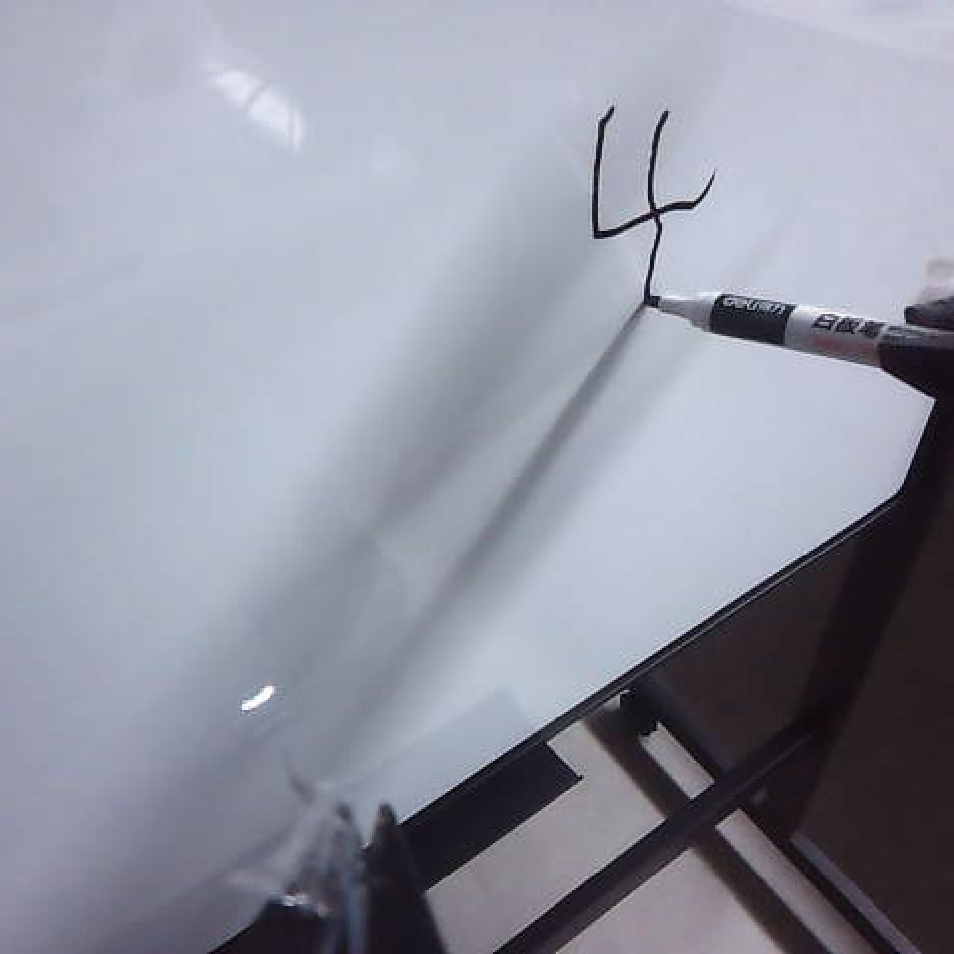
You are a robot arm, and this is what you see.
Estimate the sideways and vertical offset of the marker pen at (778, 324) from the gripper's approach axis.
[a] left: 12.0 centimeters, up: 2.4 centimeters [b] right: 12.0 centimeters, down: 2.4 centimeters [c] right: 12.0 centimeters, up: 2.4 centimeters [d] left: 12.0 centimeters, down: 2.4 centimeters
[b] right: 12.0 centimeters, down: 2.4 centimeters
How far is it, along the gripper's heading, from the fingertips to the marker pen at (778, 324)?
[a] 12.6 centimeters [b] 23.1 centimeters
[b] 23.1 centimeters
